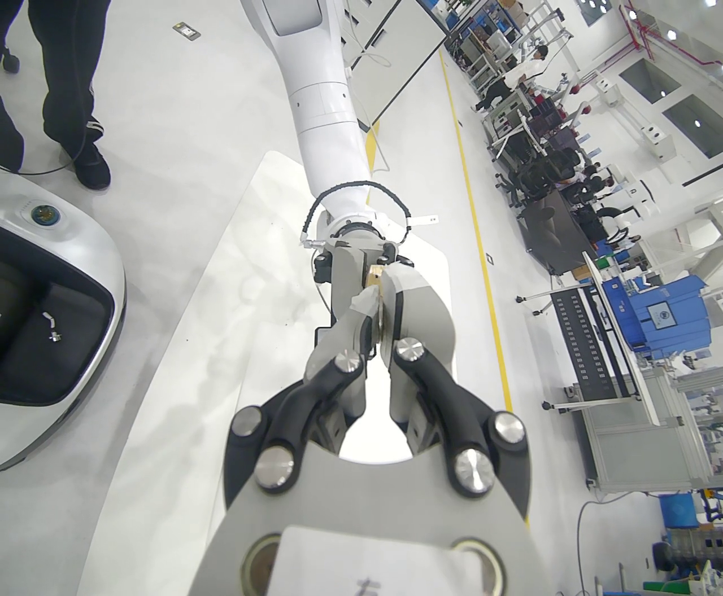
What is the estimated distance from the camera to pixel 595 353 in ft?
7.55

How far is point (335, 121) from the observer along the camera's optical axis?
32.0cm

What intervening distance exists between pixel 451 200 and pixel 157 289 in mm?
2979

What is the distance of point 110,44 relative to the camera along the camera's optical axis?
1.23 meters

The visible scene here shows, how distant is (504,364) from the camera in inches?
92.40

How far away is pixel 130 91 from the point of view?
122.5 centimetres

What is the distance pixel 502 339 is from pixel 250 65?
10.052 ft

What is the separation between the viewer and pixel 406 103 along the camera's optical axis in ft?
10.97

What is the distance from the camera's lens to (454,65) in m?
5.76

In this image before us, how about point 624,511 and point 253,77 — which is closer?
point 253,77

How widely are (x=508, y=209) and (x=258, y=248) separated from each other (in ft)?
16.33

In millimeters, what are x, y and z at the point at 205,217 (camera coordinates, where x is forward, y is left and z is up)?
(1249, 753, 331)

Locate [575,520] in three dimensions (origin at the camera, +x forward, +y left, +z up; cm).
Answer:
(200.4, -173.6, -192.4)

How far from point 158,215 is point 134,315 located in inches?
17.93

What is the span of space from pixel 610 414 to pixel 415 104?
4.17 metres

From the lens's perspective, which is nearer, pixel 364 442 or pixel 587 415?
pixel 364 442

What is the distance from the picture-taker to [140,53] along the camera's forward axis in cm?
132.3

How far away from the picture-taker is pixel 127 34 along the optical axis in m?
1.31

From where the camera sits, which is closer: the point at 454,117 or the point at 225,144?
the point at 225,144

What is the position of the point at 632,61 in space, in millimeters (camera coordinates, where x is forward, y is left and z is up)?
(4856, -5531, 4657)

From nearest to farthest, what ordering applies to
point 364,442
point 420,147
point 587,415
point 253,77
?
1. point 364,442
2. point 253,77
3. point 587,415
4. point 420,147

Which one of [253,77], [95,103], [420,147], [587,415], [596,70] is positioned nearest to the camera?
[95,103]

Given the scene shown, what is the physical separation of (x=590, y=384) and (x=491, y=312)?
3.326 feet
